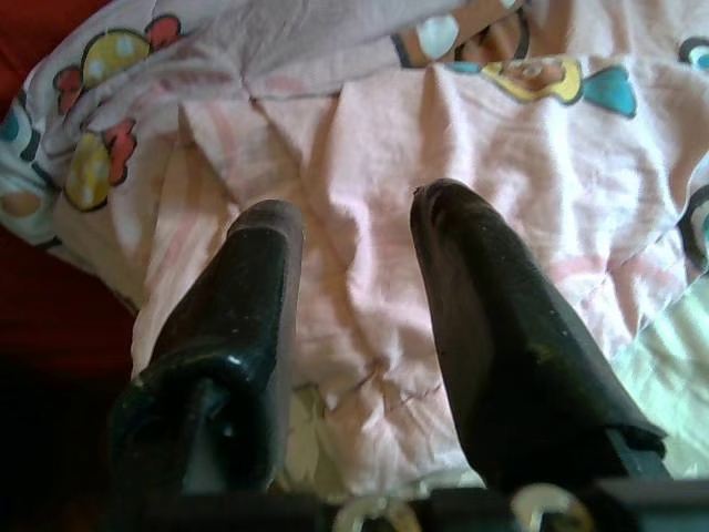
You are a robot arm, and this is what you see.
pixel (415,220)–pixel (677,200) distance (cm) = 27
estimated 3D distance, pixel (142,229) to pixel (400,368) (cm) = 22
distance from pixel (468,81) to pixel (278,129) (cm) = 14
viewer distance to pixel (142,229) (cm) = 33
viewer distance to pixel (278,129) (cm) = 29
